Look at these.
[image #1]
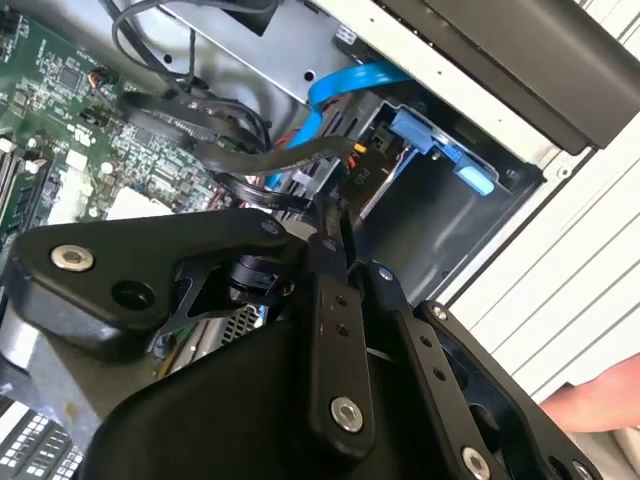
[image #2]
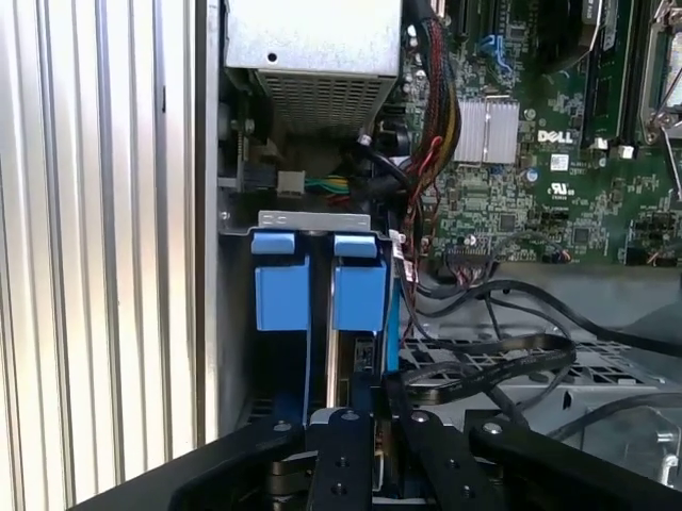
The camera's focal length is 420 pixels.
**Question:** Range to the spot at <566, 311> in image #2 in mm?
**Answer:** Looks like 327 mm.

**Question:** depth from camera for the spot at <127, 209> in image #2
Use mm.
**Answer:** Maybe 306 mm.

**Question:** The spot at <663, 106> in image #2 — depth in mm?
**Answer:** The camera is 302 mm from the spot at <663, 106> in image #2.

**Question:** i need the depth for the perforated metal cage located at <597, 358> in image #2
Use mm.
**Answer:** 287 mm from the camera.

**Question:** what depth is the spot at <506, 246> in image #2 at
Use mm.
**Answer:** Estimated at 312 mm.

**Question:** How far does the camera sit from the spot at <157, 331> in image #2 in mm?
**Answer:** The camera is 318 mm from the spot at <157, 331> in image #2.

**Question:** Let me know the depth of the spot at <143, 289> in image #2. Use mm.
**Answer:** The depth is 314 mm.

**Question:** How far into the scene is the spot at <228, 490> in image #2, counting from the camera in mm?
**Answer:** Maybe 87 mm.

